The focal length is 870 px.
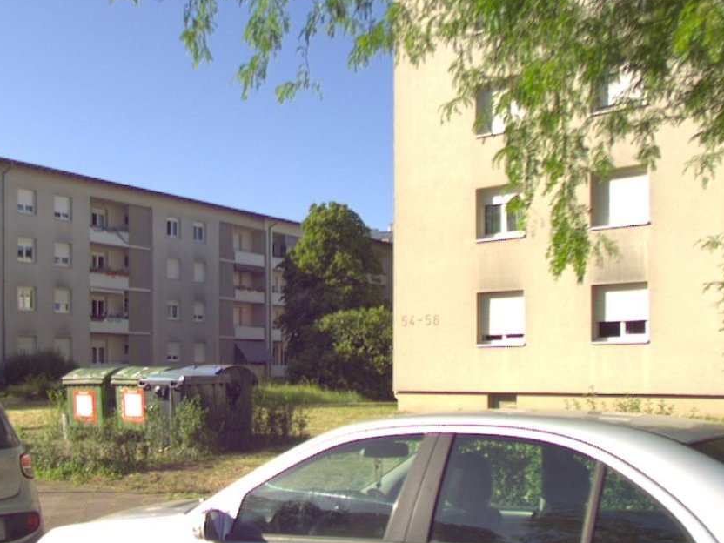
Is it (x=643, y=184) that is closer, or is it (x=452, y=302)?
(x=643, y=184)

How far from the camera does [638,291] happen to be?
22.3 metres

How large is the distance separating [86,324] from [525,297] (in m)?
34.7

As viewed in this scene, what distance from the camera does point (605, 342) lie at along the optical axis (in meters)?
22.6

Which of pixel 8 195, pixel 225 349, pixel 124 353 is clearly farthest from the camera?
pixel 225 349

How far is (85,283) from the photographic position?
169ft

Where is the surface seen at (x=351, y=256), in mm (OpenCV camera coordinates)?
(-785, -911, 54947)

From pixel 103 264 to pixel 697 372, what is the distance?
4153 centimetres

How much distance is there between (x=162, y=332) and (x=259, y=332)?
423 inches

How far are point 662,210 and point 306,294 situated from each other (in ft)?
110

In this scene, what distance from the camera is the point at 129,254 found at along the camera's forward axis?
5508cm

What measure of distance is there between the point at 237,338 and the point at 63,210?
57.8 ft

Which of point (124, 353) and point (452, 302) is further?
point (124, 353)

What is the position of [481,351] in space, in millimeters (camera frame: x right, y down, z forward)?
(3120, 2123, 24051)

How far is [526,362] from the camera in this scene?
23.3 meters

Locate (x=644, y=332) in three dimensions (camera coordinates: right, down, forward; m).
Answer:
(6.68, 1.50, 22.35)

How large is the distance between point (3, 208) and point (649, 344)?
36.8 m

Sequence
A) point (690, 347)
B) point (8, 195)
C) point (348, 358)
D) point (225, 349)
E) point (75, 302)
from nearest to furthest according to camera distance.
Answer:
1. point (690, 347)
2. point (348, 358)
3. point (8, 195)
4. point (75, 302)
5. point (225, 349)

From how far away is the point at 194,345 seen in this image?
59.5 m

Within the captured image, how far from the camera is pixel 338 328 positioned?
142 feet

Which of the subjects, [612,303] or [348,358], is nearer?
[612,303]

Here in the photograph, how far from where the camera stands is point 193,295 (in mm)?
59540

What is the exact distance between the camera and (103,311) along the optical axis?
54.5 metres
